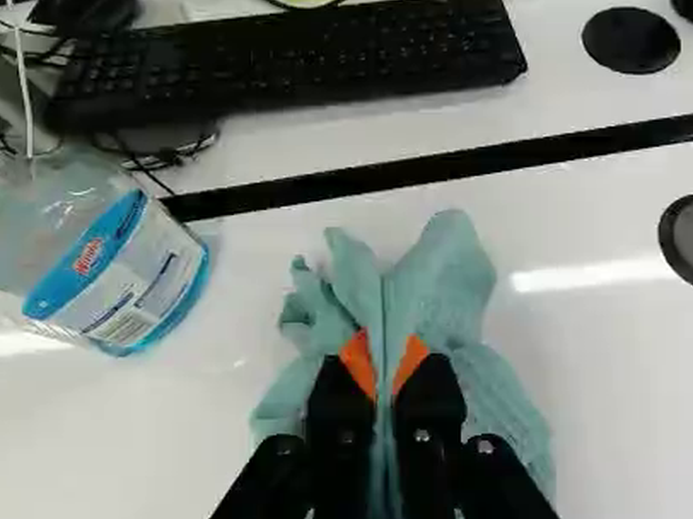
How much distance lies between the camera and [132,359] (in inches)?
13.09

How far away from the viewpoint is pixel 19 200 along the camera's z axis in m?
0.219

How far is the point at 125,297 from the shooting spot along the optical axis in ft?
0.913

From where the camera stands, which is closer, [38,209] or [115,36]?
[38,209]

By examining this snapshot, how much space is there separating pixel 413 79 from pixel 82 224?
28.3 cm

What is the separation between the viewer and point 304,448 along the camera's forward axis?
123mm

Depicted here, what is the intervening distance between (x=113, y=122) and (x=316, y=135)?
0.187 m

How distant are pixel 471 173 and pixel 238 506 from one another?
321mm

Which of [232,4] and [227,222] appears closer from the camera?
[227,222]

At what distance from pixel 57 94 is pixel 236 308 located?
10.92 inches

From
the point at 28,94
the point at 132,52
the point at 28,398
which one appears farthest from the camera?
the point at 132,52

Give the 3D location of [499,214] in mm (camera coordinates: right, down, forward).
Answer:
(129, -38, 334)

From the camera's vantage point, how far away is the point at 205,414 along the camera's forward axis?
306 mm

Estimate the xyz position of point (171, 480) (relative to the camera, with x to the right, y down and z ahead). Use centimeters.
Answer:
(-12.2, 15.5, 29.1)

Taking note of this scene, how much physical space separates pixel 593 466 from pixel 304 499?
8.90 inches

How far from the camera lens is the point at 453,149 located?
36.3 centimetres

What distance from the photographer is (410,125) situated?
0.380m

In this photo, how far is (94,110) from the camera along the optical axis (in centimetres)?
39.6

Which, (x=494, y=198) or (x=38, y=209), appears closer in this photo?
(x=38, y=209)

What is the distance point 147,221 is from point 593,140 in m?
0.366

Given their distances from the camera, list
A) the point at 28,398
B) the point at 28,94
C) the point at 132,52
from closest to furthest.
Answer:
the point at 28,398, the point at 28,94, the point at 132,52

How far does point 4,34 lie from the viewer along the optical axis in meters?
0.472

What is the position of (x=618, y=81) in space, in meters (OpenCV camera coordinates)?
(0.255, -0.168, 0.364)
